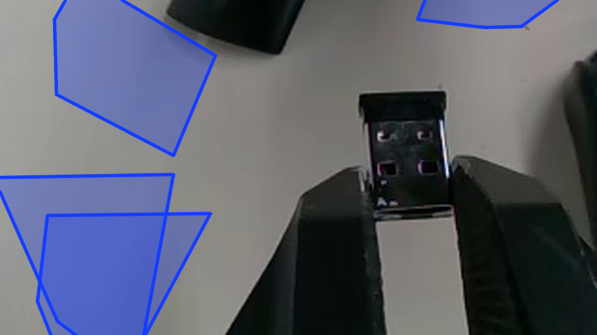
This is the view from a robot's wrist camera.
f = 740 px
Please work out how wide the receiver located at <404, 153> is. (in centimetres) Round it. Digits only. 1
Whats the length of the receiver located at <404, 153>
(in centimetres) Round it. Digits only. 2
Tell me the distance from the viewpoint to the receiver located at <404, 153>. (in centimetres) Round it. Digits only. 11
